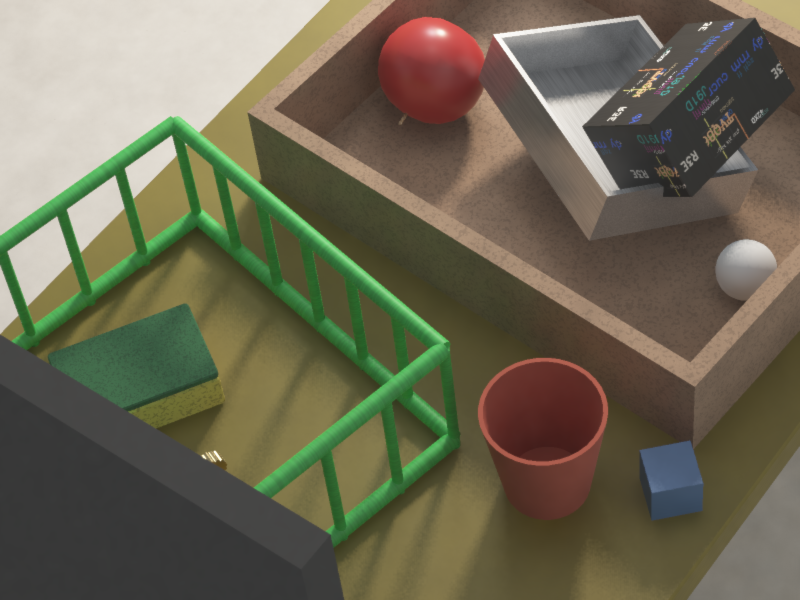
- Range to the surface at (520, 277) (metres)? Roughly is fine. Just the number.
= 1.5
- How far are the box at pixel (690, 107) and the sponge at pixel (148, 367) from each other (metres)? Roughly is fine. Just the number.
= 0.4
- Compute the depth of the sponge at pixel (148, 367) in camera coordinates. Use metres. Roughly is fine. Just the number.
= 1.6
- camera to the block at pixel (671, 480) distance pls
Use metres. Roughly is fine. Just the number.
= 1.5
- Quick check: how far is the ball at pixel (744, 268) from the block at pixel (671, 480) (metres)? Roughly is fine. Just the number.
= 0.2
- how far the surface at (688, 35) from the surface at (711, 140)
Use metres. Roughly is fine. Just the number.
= 0.1
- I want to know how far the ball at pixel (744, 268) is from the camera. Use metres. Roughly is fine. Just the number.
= 1.6
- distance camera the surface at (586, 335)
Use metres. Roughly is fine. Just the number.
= 1.5
